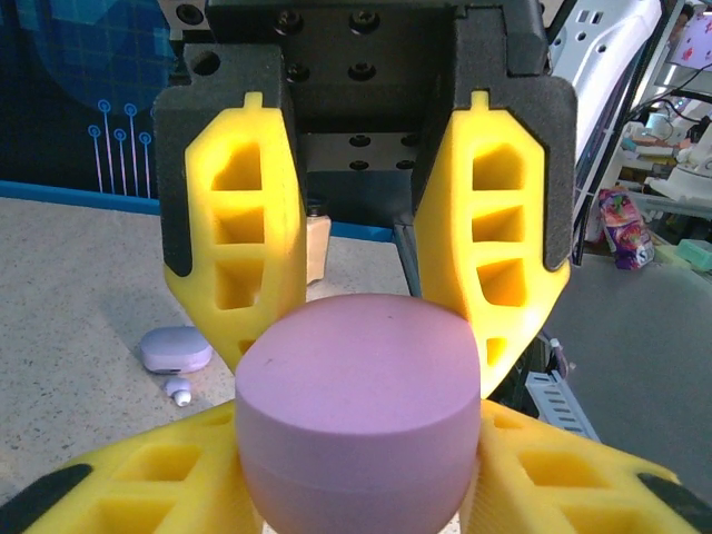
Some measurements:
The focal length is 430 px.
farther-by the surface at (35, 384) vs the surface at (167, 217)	25 cm
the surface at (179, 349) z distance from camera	37 cm
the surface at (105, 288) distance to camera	46 cm
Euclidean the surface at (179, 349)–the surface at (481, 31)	35 cm
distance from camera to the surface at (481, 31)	9 cm
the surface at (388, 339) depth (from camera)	7 cm
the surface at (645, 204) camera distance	106 cm
